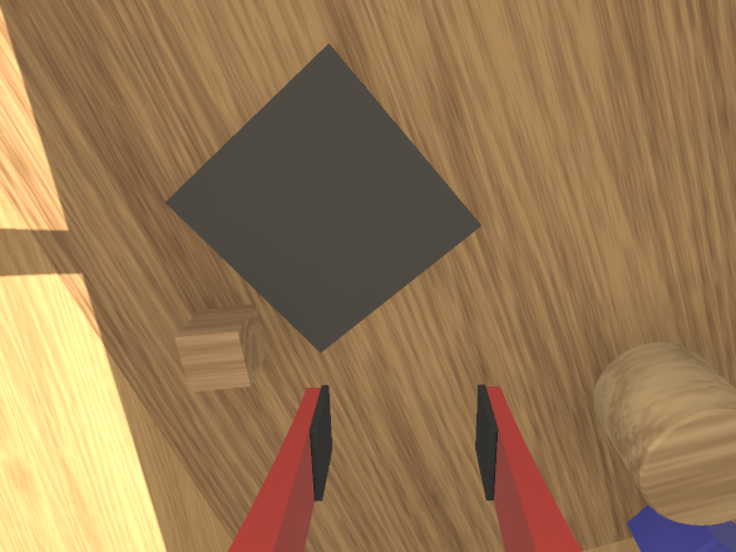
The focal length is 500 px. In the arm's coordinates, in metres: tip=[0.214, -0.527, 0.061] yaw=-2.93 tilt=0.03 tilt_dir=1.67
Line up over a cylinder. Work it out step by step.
Cylinder: pixel (688, 435)
Going straight down, the gripper lands at: (403, 245)
Offset right in the image ≈ 0.101 m
Offset up in the image ≈ -0.057 m
Image right, in the arm's axes = (cos(yaw), sin(yaw)) = (cos(-2.93), sin(-2.93)) = (-0.978, -0.210)
Image up, in the arm's axes = (-sin(yaw), cos(yaw)) = (0.210, -0.978)
Move = offset right × image right + offset up × image up = 0.101 × (-0.978, -0.210) + (-0.057) × (0.210, -0.978) = (-0.111, 0.035) m
Goal = tip + move = (0.214, -0.527) + (-0.111, 0.035) = (0.103, -0.492) m
Distance to move = √((-0.111)² + 0.035²) = 0.116 m
Lined up before the move (within 0.02 m)? 0.116 ≥ 0.02, so no
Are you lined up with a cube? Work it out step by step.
Cube: pixel (222, 348)
Going straight down, the gripper lands at: (403, 245)
Offset right in the image ≈ -0.070 m
Offset up in the image ≈ -0.034 m
Image right, in the arm's axes = (cos(yaw), sin(yaw)) = (cos(-2.93), sin(-2.93)) = (-0.978, -0.210)
Image up, in the arm's axes = (-sin(yaw), cos(yaw)) = (0.210, -0.978)
Move = offset right × image right + offset up × image up = -0.070 × (-0.978, -0.210) + (-0.034) × (0.210, -0.978) = (0.061, 0.048) m
Goal = tip + move = (0.214, -0.527) + (0.061, 0.048) = (0.275, -0.479) m
Distance to move = √(0.061² + 0.048²) = 0.078 m
Lined up (within 0.02 m)? 0.078 ≥ 0.02, so no
